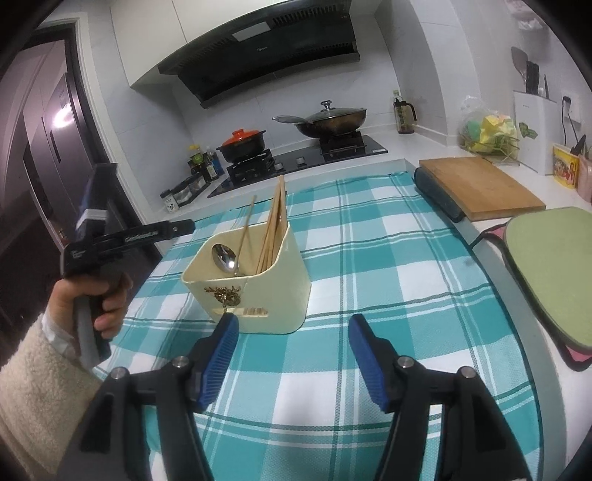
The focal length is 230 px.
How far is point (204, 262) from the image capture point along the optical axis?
1.214ft

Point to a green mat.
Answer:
[551, 270]

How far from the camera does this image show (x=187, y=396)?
0.214 ft

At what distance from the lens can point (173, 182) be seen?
3.328ft

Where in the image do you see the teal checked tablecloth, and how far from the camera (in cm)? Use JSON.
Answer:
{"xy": [369, 259], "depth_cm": 40.1}

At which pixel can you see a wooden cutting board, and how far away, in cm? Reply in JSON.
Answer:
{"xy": [477, 185], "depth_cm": 33.8}

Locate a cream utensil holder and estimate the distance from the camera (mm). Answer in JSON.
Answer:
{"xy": [274, 292], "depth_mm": 280}

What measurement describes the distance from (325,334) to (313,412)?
11.5 centimetres

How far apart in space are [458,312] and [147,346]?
57.1 centimetres

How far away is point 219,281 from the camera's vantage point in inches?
10.94

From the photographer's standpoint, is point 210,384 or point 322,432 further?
point 322,432

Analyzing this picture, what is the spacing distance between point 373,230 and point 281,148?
948 millimetres

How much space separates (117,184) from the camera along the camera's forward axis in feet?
2.348

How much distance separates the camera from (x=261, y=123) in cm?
112.0

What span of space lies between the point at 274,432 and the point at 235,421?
0.186 ft

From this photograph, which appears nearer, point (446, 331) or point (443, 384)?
point (443, 384)

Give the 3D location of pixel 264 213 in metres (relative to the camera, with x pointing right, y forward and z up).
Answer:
(-0.088, 0.711, 0.135)

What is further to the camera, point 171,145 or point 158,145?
point 171,145

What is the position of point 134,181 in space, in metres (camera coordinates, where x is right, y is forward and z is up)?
(-0.678, 0.770, 0.321)

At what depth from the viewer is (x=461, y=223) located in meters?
0.331

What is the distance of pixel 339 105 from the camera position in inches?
39.69
